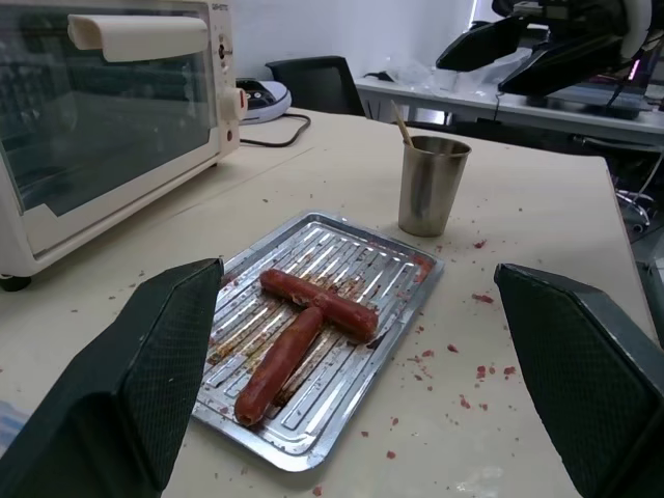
Measured across, the cup at (430, 186) comes to 5.0 cm.
The longest visible dimension of the cup at (430, 186) is 9.7 cm.
The estimated distance from the cup at (430, 186) to the tray at (321, 342) is 18.8 cm.
